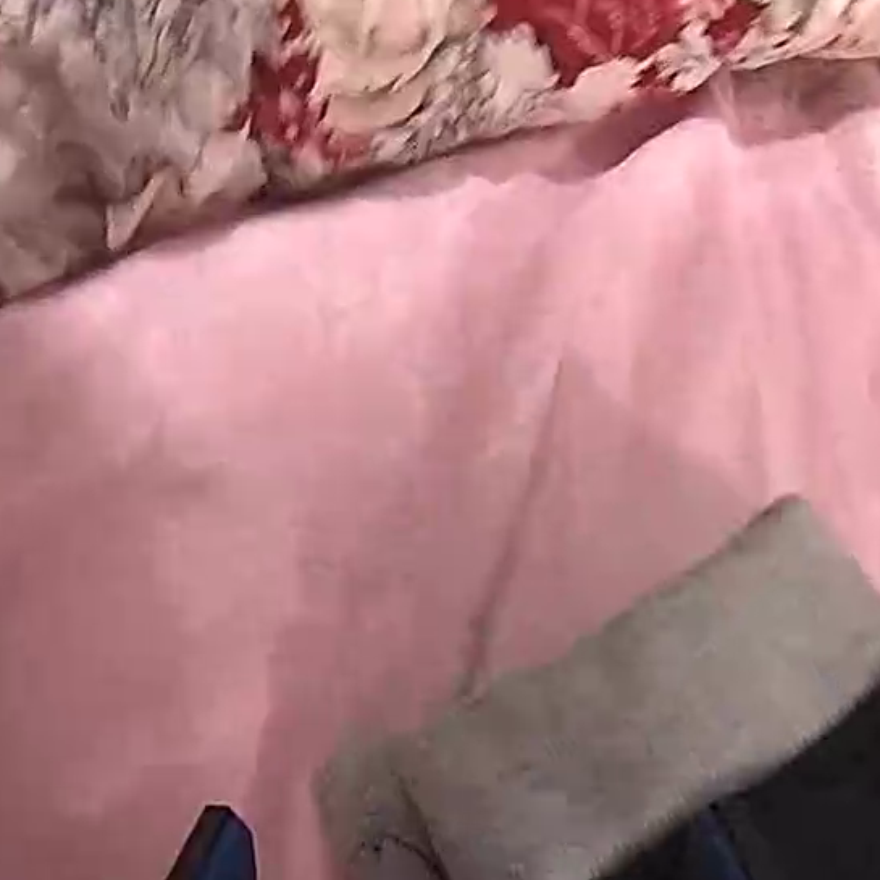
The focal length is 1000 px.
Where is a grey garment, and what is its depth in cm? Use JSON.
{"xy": [467, 829], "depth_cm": 14.1}
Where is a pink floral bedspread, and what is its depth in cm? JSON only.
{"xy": [288, 478], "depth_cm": 20.8}
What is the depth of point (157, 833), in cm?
16.0
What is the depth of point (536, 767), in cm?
14.4
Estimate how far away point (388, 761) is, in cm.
15.7
